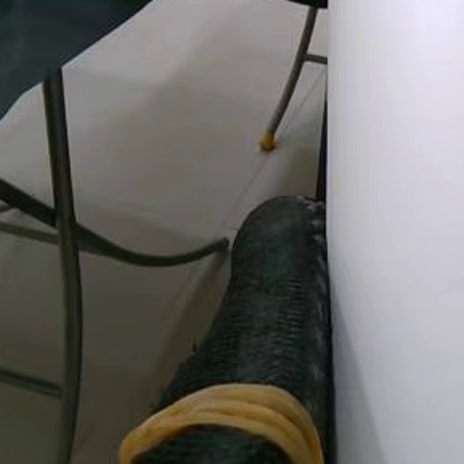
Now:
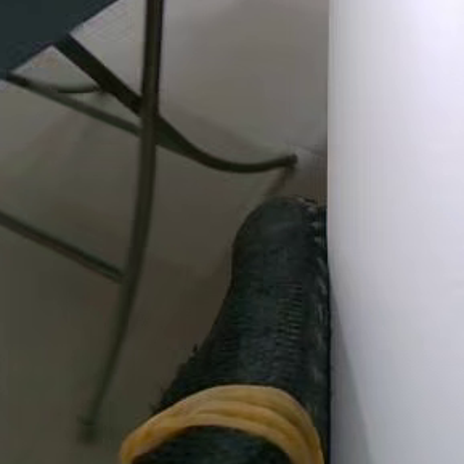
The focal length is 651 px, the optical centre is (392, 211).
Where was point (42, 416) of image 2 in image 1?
out of view
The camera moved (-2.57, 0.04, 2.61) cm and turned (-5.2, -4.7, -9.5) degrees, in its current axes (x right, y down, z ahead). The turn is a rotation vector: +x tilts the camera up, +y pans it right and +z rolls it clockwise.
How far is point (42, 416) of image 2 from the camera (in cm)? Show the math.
In image 1: out of view, so can't triangulate
Depth by eye: about 83.4 cm
